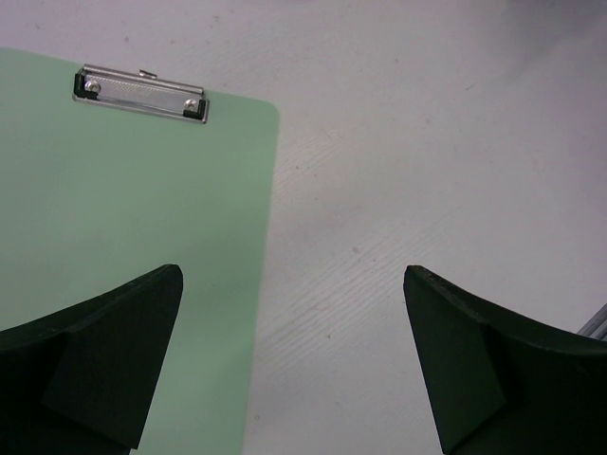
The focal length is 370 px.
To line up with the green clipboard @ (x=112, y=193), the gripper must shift left.
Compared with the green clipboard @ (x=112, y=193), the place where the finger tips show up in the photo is lower.
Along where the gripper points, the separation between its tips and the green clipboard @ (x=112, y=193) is 12.2 cm.
